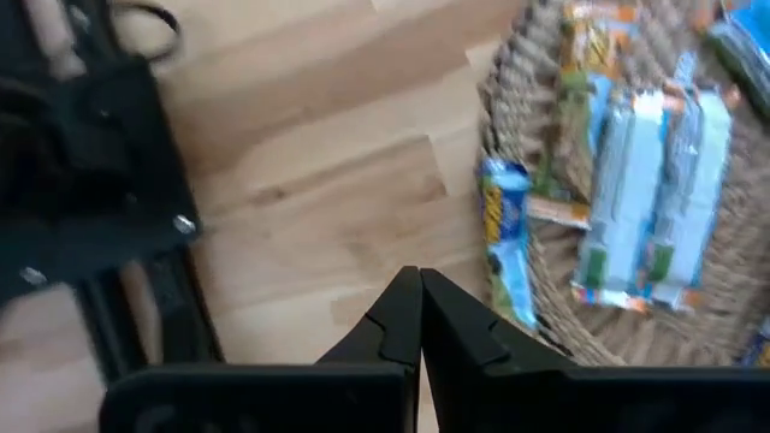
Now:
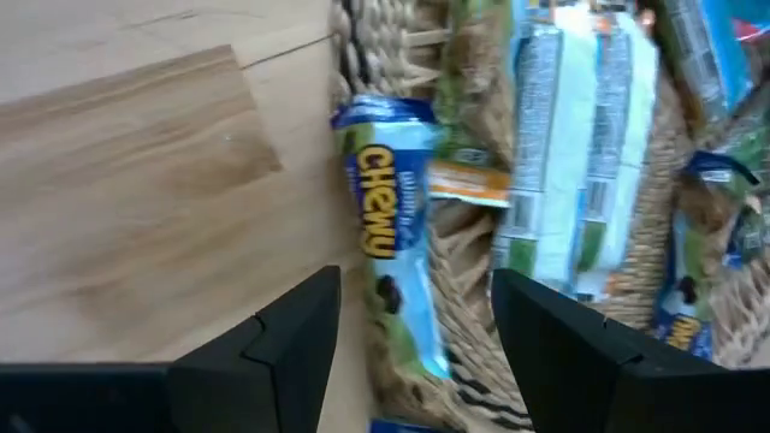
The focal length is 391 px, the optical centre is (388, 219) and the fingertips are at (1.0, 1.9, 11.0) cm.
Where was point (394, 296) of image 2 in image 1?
[497, 265]
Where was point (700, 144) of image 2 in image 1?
out of view
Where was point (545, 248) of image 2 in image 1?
[615, 258]
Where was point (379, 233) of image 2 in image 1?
[493, 231]
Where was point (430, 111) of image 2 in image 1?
[524, 169]
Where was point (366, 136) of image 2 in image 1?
[489, 182]
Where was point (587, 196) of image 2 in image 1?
[659, 227]
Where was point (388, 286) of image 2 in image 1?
[494, 260]
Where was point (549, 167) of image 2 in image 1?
[621, 204]
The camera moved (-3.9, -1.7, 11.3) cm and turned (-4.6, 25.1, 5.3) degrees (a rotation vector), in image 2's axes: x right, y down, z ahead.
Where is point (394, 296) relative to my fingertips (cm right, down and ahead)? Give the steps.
Same point in image 1: (497, 265)
Lens distortion: small
With the camera's turn undone = (497, 265) rotated by (4.6, -25.1, -5.3) degrees = (325, 230)
Shift in x = 325 - 394 = -69 px
Pixels from centre = 325 - 388 = -63 px
Depth = (focal length * move right - pixels from centre * move ahead) / shift = (391 * (-3.9) - (-63) * 11.3) / (-69) = (-1524.9 - (-711.9)) / (-69) = -813 / (-69) = 11.8 cm
Right of the camera = (x - centre x) * depth / focal length = (394 - 388) * 11.8 / 391 = 0.2 cm
Down from the camera = (y - centre y) * depth / focal length = (296 - 219) * 11.8 / 391 = 2.3 cm
From the fingertips = (right, down, depth) - fingertips = (0.2, 2.3, 11.8) - (1.0, 1.9, 11.0) = (-0.8, 0.4, 0.8) cm
If I closed now, would that point be between the fingertips? maybe
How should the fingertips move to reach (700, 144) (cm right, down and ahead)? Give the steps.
Same point in image 1: out of view, so can't triangulate
Depth: about 22.1 cm
Right of the camera: about 17.9 cm
Down from the camera: about -4.3 cm
From the fingertips = (right, down, depth) - fingertips = (17.9, -4.3, 22.1) - (1.0, 1.9, 11.0) = (16.9, -6.2, 11.1) cm
If I closed now, would that point be between the fingertips? no
